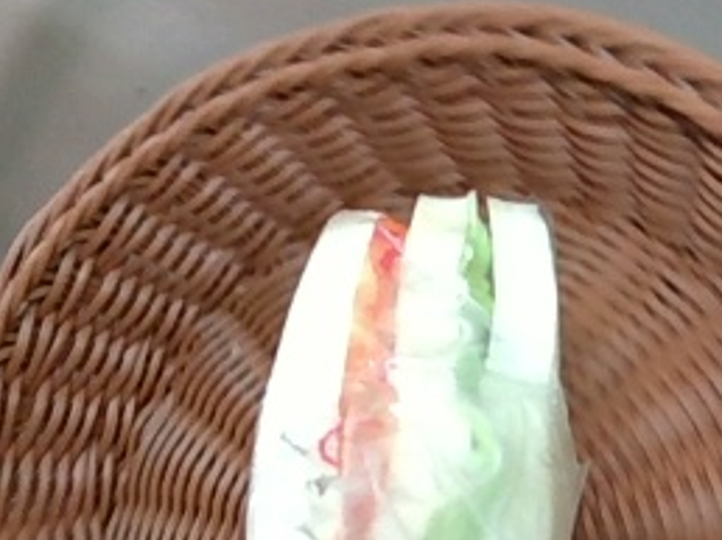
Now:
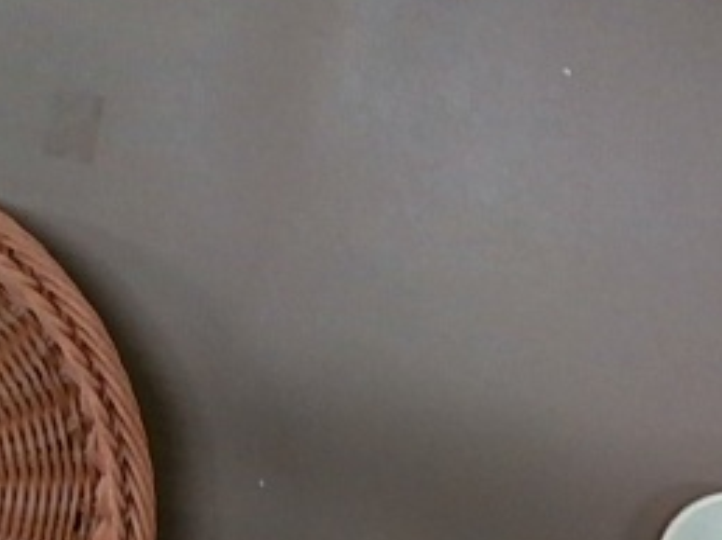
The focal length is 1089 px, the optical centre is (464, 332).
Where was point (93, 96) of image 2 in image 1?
out of view
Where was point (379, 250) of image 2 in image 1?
out of view
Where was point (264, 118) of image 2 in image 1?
out of view
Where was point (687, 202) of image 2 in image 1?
out of view
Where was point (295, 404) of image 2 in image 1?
out of view
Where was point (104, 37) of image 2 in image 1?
out of view
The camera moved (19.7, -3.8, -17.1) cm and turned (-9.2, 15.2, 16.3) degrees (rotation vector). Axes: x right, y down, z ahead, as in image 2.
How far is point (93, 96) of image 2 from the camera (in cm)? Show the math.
Match in image 1: out of view, so can't triangulate
Depth by eye ≈ 47.4 cm
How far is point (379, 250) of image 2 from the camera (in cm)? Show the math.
Match in image 1: out of view, so can't triangulate
Depth by eye ≈ 47.4 cm
